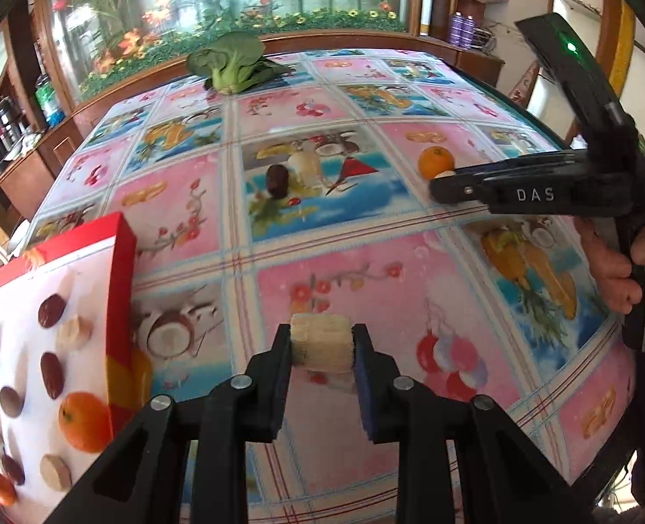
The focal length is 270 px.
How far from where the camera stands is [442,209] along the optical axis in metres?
0.183

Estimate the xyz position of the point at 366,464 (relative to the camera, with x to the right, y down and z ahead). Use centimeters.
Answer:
(2.0, 9.1, 9.4)

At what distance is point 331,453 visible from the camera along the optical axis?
0.098 meters

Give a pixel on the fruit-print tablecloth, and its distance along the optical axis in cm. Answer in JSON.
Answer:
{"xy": [367, 262], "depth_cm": 15.8}

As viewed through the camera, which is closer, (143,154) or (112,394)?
(112,394)

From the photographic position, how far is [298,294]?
5.74 inches

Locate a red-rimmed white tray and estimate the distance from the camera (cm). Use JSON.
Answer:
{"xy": [122, 258], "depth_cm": 14.1}

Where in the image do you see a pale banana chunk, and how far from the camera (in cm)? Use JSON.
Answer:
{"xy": [321, 343], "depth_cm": 10.3}

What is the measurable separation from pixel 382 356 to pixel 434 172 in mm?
158

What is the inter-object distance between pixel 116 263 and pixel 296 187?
139mm

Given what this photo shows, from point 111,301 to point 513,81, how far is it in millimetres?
1805

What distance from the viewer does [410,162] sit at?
0.216 m

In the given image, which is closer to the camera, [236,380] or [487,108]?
[236,380]

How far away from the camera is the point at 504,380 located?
0.111m

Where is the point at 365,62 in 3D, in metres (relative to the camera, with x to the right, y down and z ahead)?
(0.084, -0.385, 0.409)

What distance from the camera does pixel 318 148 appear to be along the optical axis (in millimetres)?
226

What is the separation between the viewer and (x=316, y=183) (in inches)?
7.84

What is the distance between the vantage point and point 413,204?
0.608 feet

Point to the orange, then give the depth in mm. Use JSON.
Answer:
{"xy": [435, 162], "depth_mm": 186}

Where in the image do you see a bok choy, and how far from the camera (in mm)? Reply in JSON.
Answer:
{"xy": [230, 66], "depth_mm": 293}

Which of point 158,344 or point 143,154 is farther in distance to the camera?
point 143,154

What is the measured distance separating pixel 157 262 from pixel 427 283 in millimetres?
176
